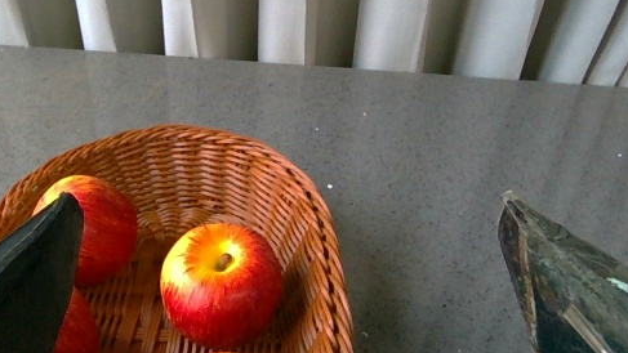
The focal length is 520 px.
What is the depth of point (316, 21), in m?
0.664
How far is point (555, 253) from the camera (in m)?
0.081
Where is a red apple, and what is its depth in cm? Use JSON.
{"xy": [221, 276], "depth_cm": 29.0}
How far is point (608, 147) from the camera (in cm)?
53.0
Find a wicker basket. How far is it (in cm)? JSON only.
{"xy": [190, 177], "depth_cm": 43.5}
